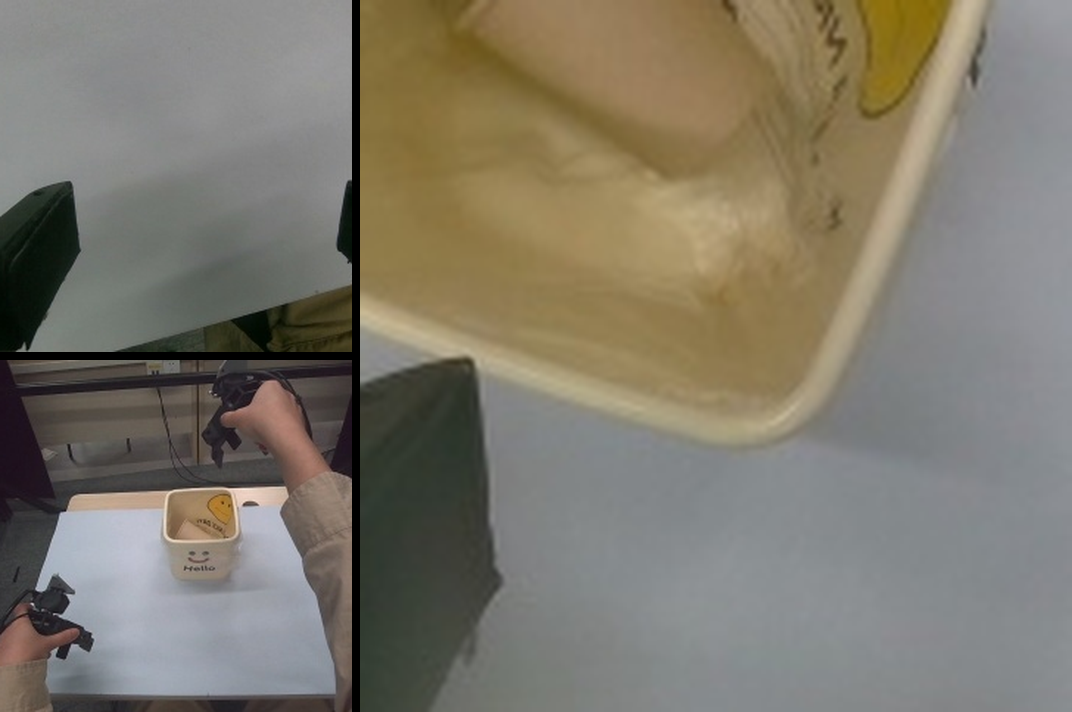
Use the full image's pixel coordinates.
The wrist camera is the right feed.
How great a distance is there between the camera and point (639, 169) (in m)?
0.379

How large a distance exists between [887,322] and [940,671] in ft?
0.494

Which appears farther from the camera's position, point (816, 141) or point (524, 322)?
point (816, 141)

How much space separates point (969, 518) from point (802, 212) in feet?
0.491

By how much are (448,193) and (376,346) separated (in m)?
0.089

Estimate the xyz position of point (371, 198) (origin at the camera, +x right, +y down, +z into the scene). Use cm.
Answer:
(-9.9, -4.6, 31.3)

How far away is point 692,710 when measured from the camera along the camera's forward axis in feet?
1.444

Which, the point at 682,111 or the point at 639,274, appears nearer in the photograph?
the point at 682,111

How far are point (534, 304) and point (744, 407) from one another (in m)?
0.081

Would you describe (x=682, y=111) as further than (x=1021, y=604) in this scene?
No

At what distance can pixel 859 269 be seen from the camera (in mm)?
249

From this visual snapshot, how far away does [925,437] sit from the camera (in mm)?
409

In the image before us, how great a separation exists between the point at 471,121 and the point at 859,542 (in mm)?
218

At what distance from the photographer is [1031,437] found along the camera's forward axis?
1.332 feet

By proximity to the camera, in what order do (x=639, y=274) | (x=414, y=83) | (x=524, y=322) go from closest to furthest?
(x=524, y=322) → (x=414, y=83) → (x=639, y=274)

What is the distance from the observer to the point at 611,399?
0.263 m

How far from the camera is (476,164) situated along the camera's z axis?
37.1cm

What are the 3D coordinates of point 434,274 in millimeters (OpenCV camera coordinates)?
(-79, -23, 302)

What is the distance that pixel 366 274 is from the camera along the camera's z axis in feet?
0.913

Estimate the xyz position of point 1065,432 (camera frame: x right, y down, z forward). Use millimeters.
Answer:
(140, 31, 405)

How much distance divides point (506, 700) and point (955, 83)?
1.071 feet

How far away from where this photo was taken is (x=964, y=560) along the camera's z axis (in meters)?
0.418

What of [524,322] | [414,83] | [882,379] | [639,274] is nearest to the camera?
[524,322]
